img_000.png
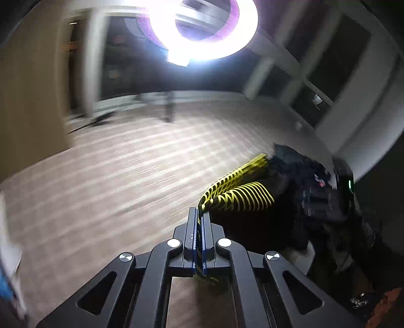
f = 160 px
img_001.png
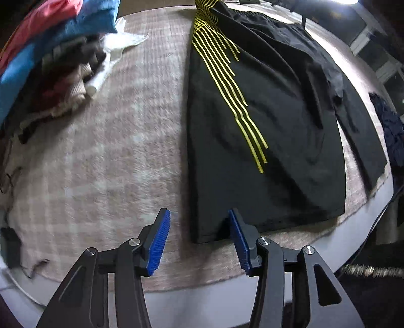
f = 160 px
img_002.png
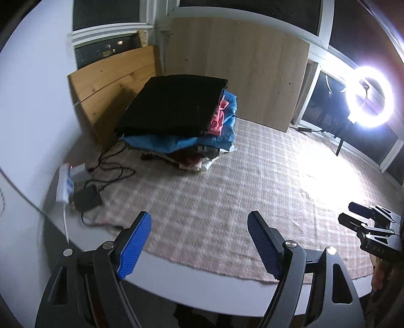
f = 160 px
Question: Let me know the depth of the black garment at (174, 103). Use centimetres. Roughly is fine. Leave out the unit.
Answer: 31

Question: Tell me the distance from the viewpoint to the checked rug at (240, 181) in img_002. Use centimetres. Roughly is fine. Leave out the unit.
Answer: 39

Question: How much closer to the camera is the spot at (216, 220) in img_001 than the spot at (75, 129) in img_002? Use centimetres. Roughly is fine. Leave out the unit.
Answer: 21

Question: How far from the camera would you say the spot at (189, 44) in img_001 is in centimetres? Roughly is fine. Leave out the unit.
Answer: 18

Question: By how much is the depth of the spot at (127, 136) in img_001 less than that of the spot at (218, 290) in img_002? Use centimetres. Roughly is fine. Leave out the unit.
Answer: 8

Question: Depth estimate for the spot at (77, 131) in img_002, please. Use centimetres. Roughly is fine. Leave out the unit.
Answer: 34

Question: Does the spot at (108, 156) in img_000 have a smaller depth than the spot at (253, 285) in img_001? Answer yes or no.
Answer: No

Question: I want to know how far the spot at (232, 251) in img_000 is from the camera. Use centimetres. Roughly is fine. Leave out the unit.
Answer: 7

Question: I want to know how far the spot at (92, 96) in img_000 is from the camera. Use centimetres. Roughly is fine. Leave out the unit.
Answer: 37

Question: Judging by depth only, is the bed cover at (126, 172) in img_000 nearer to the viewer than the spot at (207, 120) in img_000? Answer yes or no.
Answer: Yes

